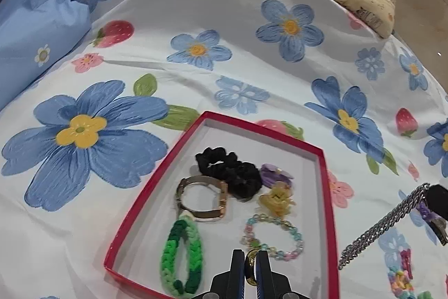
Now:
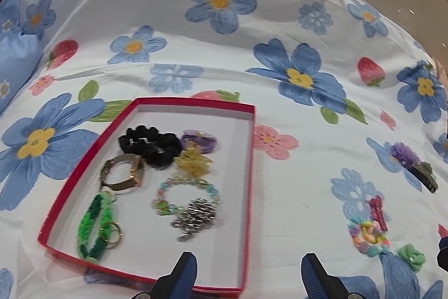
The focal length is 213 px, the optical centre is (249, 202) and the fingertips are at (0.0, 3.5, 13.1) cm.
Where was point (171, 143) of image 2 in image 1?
[254, 175]
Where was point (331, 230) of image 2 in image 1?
[375, 277]
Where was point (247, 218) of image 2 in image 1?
[331, 265]
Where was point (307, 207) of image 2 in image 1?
[362, 256]
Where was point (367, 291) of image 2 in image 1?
out of view
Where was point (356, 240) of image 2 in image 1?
[393, 286]
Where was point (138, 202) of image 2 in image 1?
[223, 235]
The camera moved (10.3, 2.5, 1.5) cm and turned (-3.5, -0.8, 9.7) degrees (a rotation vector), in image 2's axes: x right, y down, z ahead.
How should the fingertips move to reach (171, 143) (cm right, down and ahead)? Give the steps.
In image 1: (254, 175)
Lens distortion: too large to triangulate
Depth ≈ 25.6 cm
Right of the camera ≈ -10.0 cm
Down from the camera ≈ -7.7 cm
Offset = (right, down, depth) − fingertips = (-10.0, -7.7, 25.6) − (0.0, 3.5, 13.1) = (-10.0, -11.2, 12.5) cm
Is that point where the fingertips would close? no
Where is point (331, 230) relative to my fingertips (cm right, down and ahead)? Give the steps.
In image 1: (375, 277)
Lens distortion: too large to triangulate
Depth ≈ 23.4 cm
Right of the camera ≈ 9.6 cm
Down from the camera ≈ 3.3 cm
Offset = (right, down, depth) − fingertips = (9.6, 3.3, 23.4) − (0.0, 3.5, 13.1) = (9.6, -0.2, 10.3) cm
Is that point where the fingertips would close? no
